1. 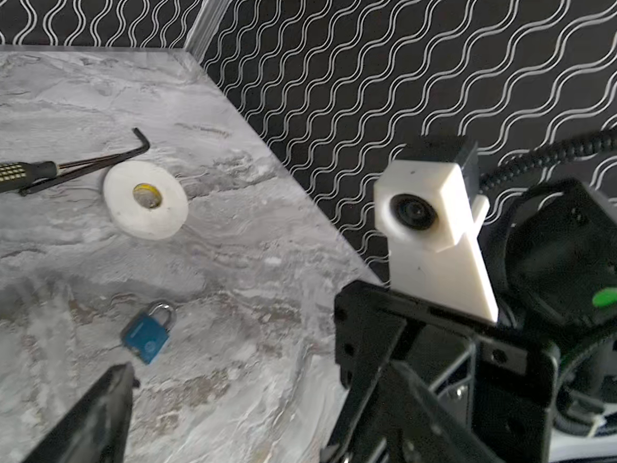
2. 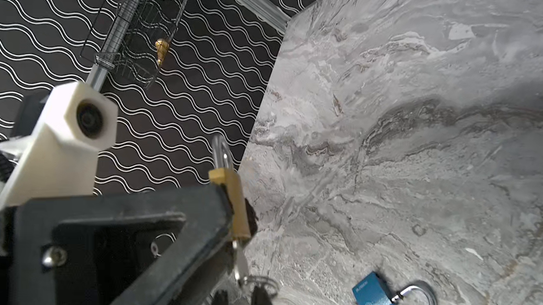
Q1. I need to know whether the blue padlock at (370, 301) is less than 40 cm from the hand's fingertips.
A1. yes

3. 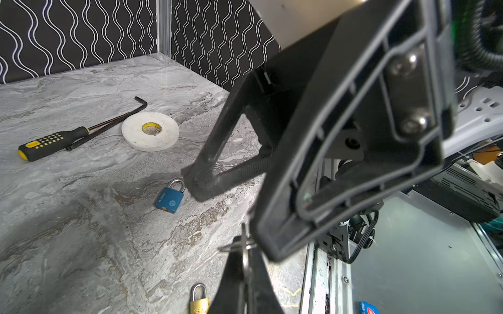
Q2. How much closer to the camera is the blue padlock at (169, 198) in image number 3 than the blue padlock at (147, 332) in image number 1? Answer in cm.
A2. 6.7 cm

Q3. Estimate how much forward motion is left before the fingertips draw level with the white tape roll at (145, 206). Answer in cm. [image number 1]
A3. about 36.5 cm

